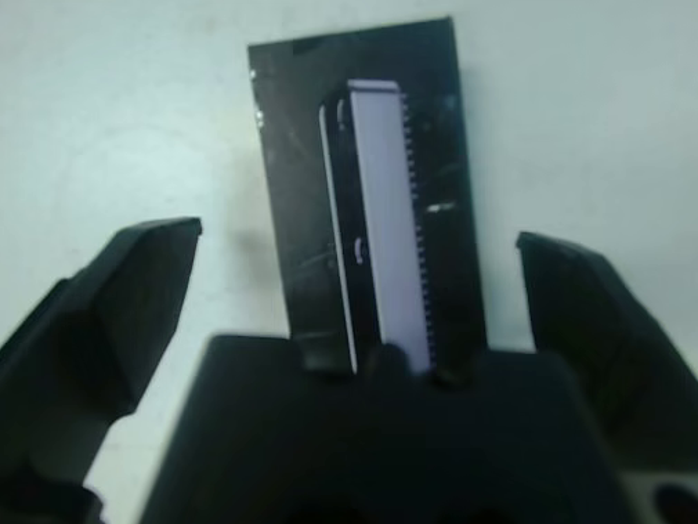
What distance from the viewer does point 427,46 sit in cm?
10.8

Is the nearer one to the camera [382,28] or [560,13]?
[382,28]

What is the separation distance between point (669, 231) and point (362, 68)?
0.12 metres

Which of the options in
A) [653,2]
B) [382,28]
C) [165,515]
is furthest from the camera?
[653,2]

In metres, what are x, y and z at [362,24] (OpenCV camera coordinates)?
(0.004, -0.077, 0.132)

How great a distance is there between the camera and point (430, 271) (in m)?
0.11

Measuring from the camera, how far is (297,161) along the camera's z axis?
111 mm

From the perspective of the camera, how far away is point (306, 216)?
11.2 centimetres

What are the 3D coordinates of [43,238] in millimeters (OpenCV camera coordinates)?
(-104, -8, 141)

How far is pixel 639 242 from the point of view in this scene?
13.7cm

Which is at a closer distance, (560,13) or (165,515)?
(165,515)

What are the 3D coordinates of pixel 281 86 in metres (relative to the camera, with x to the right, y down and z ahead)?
(-0.018, -0.047, 0.110)

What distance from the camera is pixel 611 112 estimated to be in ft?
0.44

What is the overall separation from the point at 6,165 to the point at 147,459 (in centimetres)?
11.3

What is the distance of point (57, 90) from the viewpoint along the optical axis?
5.37 inches

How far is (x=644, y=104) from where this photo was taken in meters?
0.13

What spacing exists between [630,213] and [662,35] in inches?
2.30

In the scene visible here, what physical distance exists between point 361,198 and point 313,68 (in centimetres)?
3.7

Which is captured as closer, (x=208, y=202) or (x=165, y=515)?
(x=165, y=515)

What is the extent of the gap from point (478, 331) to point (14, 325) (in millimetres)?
157

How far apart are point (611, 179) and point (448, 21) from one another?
0.08m

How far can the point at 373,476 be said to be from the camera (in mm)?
42

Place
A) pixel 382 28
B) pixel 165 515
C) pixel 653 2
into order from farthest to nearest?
pixel 653 2
pixel 382 28
pixel 165 515
